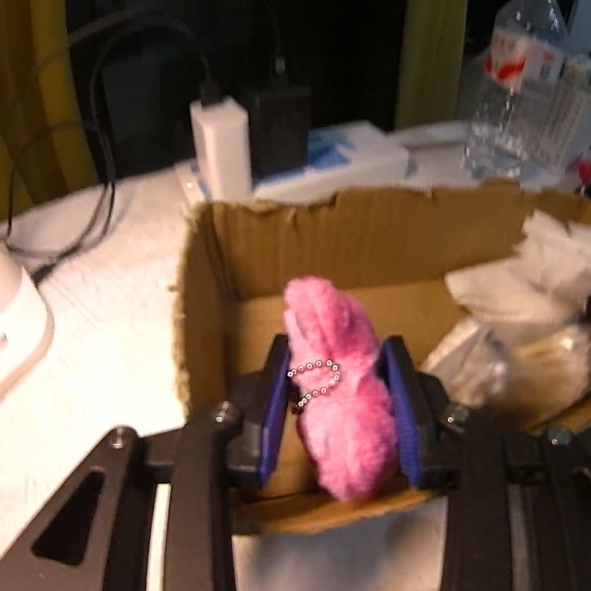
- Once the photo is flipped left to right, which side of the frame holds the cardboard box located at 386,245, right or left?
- left
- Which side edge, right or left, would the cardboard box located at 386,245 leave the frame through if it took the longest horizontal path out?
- left
